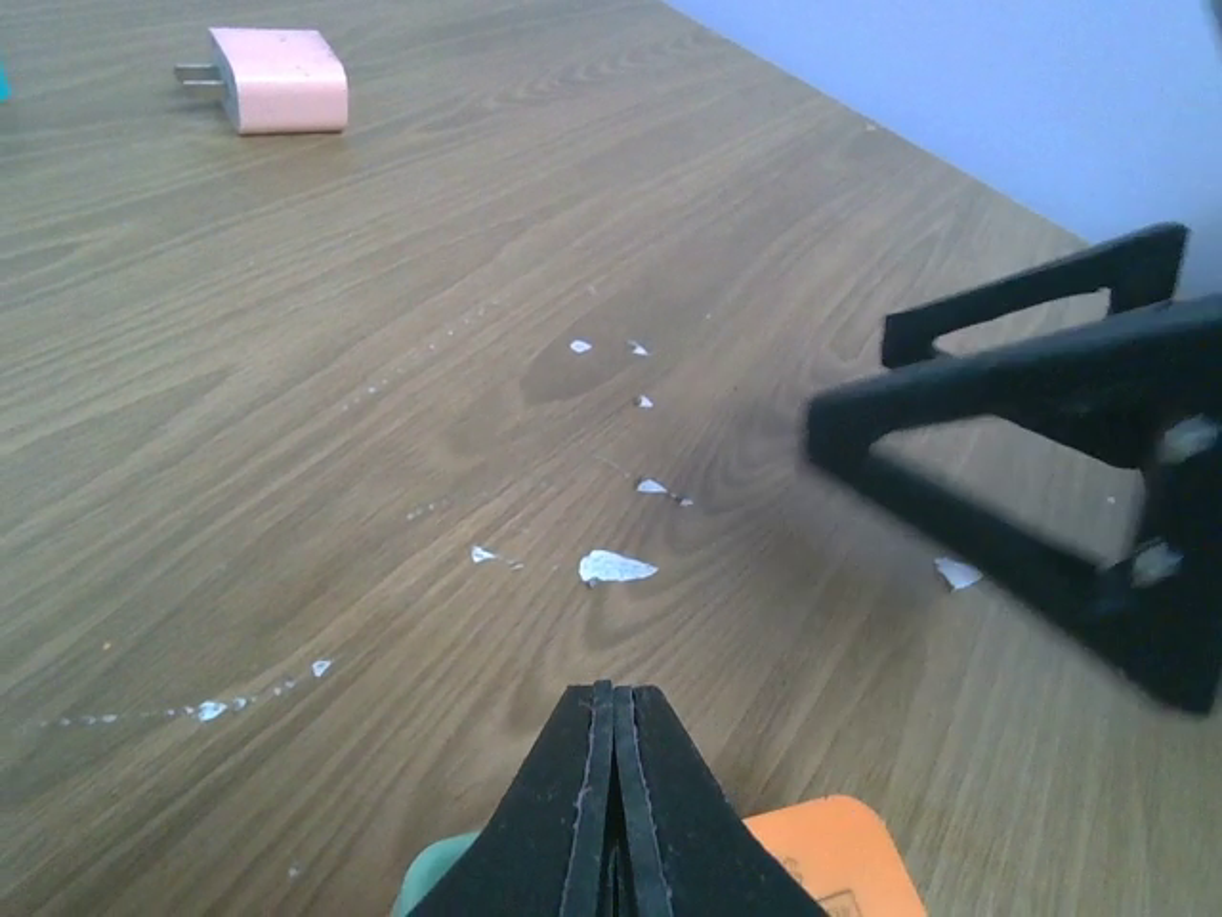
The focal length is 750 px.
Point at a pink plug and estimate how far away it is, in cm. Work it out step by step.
Position in the image: (277, 81)
Edges: (180, 82), (346, 82)
Size in the image = 346 - 180 = 166 px
Real size ~ 6.8 cm
Distance from the camera = focal length * real size / size in the image = 750 * 6.8 / 166 = 30.7 cm
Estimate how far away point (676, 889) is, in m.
0.054
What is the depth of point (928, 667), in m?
0.220
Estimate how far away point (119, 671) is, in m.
0.160
